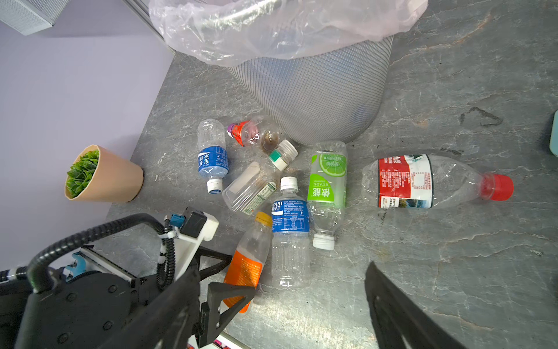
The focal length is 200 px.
Input: When listing objects in order starting from the image's left edge, does the white-capped blue bottle at (212, 158) come before or after the gripper?
Output: Before.
Input: Which way, rightward or leftward in the camera's view, must the white-capped blue bottle at (212, 158) be slid to knock into the white cap at (324, 241)?
Output: Rightward.
Input: If you scatter-plot the objects' pixel coordinates on matplotlib's default y-up axes without inverting them, which of the white-capped blue bottle at (212, 158) or the white cap at (324, 241) is plotted higher?
Output: The white cap.
